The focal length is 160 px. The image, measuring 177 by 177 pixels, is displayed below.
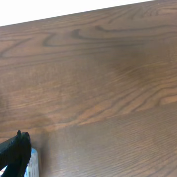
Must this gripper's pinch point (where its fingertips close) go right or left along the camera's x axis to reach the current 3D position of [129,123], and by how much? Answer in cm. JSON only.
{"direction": "right", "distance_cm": 9.3}

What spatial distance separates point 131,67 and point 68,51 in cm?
18.9

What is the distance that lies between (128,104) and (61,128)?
18.5cm

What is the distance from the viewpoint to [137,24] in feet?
1.610

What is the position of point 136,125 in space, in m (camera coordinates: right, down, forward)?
(0.123, 0.095, 0.396)

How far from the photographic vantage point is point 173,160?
1.187 feet

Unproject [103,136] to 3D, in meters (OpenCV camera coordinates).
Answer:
(0.037, 0.121, 0.396)

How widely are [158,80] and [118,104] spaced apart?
134mm

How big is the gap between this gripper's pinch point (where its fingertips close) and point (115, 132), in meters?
0.317

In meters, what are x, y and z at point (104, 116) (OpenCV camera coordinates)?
(0.044, 0.073, 0.411)

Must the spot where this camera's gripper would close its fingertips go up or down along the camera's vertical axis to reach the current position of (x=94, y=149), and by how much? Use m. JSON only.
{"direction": "down", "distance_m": 0.115}

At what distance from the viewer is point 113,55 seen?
0.464 metres

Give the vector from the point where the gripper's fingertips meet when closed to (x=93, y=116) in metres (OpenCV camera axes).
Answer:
(0.001, 0.037, 0.321)

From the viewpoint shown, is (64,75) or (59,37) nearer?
(64,75)

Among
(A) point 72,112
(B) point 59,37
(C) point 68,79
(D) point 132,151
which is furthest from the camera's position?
(B) point 59,37

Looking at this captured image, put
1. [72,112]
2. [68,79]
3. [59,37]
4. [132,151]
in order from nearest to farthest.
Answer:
[132,151] < [72,112] < [68,79] < [59,37]

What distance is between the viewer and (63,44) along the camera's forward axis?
19.29 inches

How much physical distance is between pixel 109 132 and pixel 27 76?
0.271 metres

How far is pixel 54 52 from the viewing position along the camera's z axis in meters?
0.484

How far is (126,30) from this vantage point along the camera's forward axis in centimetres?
48.7

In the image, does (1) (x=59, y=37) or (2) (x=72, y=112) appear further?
(1) (x=59, y=37)

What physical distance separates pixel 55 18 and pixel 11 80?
23.6cm

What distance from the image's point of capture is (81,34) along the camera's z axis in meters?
0.496

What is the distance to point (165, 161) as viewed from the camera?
363 mm

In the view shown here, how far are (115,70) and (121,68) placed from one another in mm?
18

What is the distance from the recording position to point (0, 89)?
0.461 m

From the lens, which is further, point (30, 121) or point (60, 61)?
point (60, 61)
